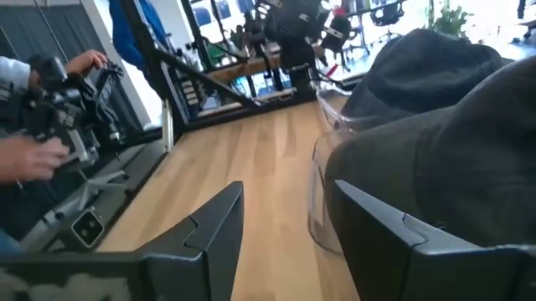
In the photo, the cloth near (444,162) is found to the right of the gripper.
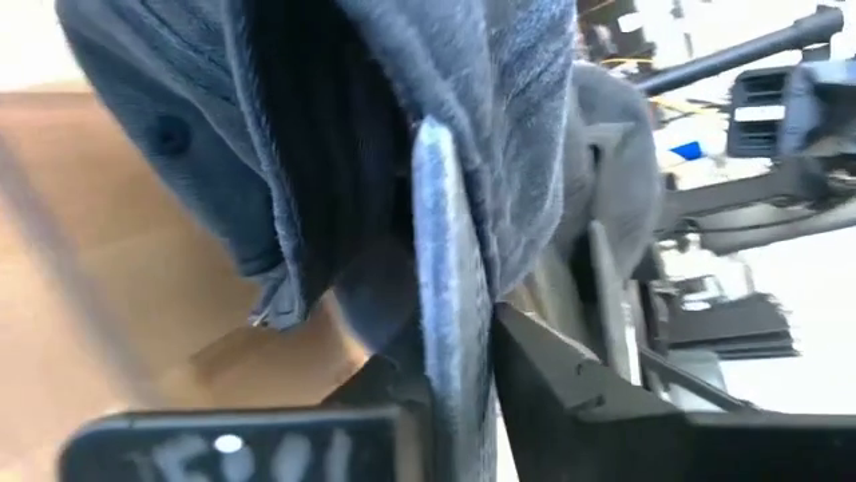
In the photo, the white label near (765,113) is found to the right of the gripper.
